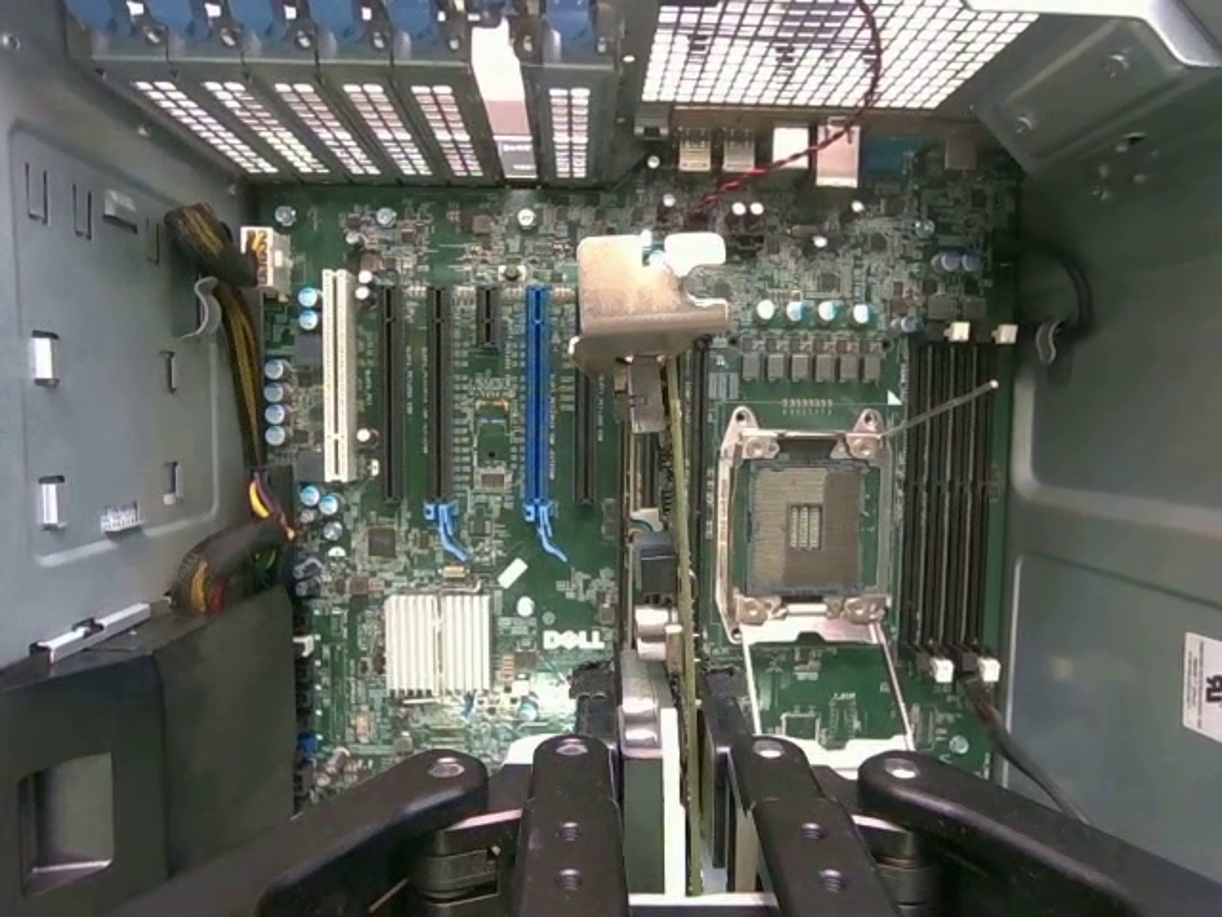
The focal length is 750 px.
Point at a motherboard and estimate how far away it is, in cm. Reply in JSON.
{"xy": [461, 459], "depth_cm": 31.8}
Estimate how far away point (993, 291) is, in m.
0.324
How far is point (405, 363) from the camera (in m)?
0.314
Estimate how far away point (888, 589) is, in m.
0.328
